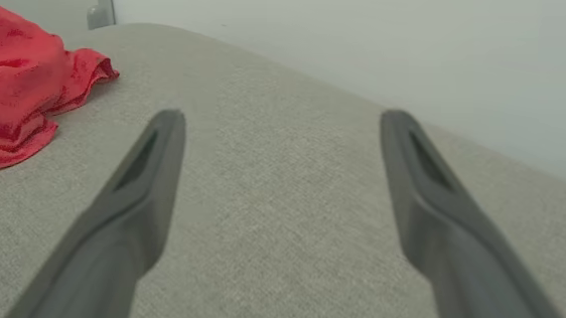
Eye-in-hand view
[INFO] the point at 293,134 vs the point at 149,219 closest: The point at 149,219
[INFO] more distant: the point at 317,184 or the point at 368,103: The point at 368,103
[INFO] farther from lens, the point at 344,31 or the point at 513,73: The point at 344,31
[INFO] the point at 234,73 z-depth: 49.9 cm
[INFO] straight-line distance the point at 234,73 to the point at 149,219: 42.7 cm
[INFO] the point at 344,31 ↔ the point at 368,103 distance: 18.4 cm
